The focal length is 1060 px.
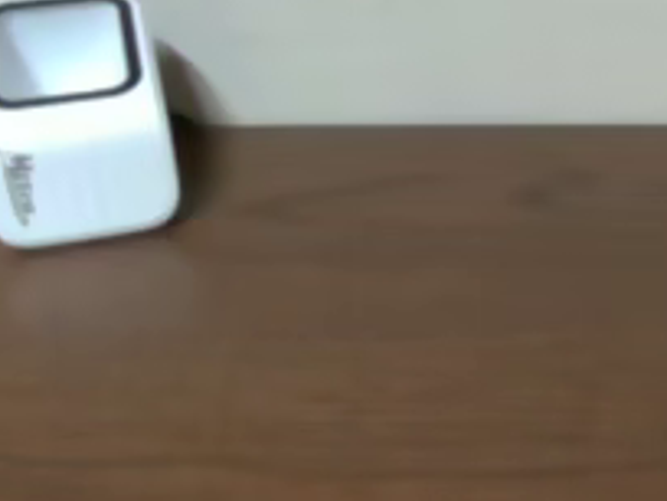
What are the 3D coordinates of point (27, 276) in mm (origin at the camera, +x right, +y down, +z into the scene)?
(-133, 12, 497)

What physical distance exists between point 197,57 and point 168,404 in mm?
270

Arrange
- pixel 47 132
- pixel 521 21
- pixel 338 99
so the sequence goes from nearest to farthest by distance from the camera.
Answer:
1. pixel 47 132
2. pixel 521 21
3. pixel 338 99

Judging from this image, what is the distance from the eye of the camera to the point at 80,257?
51.1 centimetres

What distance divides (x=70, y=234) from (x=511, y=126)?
9.69 inches

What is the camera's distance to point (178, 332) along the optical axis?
44.6cm

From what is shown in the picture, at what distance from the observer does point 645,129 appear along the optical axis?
580 mm

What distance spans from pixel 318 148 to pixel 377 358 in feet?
0.67

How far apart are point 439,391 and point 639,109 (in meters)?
0.27

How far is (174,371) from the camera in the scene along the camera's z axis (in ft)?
1.38

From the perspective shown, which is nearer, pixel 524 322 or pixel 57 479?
pixel 57 479

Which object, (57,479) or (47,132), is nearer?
(57,479)

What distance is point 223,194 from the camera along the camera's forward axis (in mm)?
554

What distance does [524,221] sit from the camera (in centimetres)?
50.0

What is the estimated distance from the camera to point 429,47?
588mm

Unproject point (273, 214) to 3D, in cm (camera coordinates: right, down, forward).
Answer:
(-2.7, -1.7, 53.1)

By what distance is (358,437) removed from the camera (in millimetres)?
374

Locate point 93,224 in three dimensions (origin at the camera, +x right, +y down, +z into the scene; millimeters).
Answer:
(-108, -12, 511)

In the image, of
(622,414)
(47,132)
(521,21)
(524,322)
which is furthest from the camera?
(521,21)

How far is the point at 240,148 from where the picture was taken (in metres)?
0.60

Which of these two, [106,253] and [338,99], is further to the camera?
[338,99]

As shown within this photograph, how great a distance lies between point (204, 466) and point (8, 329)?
13.5cm

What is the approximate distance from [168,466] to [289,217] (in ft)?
0.59
